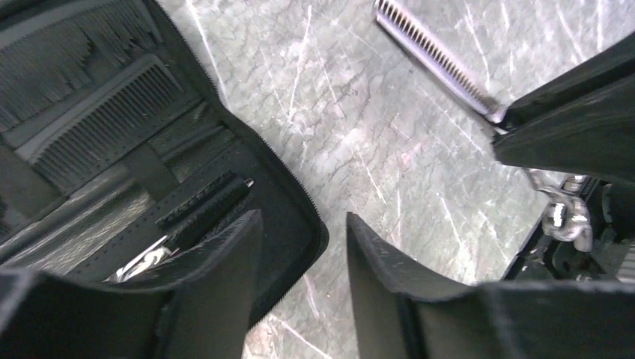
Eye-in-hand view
What's the as-the-crow-flies distance from the point at <100, 16> to the point at <174, 190>? I need it in inches.
3.9 inches

Relative to the camera, is the point at <201, 104> farther off than the point at <503, 158>?
yes

Which object lies further away from the lens, the point at <212, 313> or the point at <96, 155>?
the point at <96, 155>

How far away does the point at <174, 190> sit from the point where this was shot? I need it in inches.
7.5 inches

Depth of the point at <168, 274> from the viewer? I need it in inches.
3.0 inches

Tell me the distance between the point at <212, 313> and the point at <201, 104>. I need it in inches.
5.9 inches

How far would I have to move to get from the point at <96, 155> to the point at <503, 158> in a straight line? I need it in inches.
7.8 inches

Can you tell how far the point at <100, 16> is from the camera? I need it in inches.
6.6 inches

